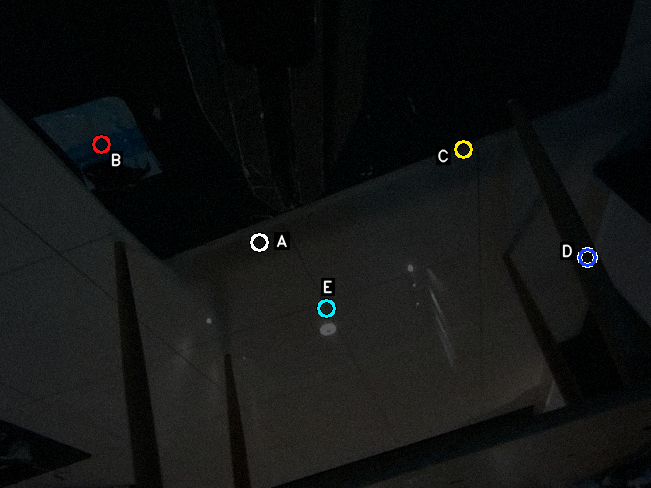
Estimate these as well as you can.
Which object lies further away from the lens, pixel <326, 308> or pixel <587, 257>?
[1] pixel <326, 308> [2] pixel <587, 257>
[1] pixel <326, 308>
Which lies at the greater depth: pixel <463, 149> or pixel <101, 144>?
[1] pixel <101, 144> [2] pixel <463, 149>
[2] pixel <463, 149>
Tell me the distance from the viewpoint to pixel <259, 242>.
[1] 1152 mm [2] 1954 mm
[1] 1152 mm
